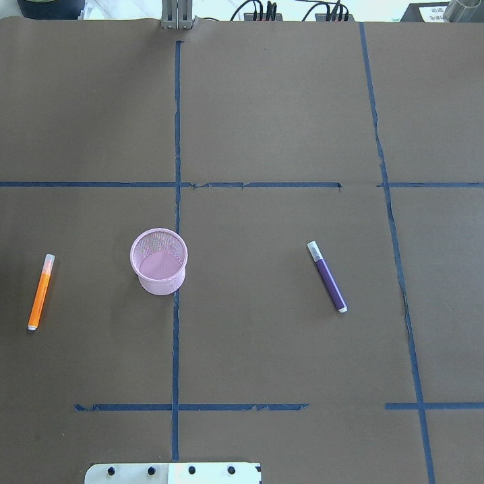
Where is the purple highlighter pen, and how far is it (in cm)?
(326, 276), 82.6 cm
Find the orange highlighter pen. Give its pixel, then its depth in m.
(38, 305), 0.803 m
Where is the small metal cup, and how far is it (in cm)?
(458, 10), 107.5 cm
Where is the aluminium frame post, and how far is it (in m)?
(176, 13), 0.996 m
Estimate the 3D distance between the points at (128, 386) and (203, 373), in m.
0.125
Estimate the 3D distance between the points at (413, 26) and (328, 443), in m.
0.886
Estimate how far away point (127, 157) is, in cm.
91.9
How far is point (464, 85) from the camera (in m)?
0.984
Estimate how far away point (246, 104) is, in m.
0.967
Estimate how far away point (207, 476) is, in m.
0.705
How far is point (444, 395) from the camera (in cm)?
76.6
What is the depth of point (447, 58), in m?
1.015
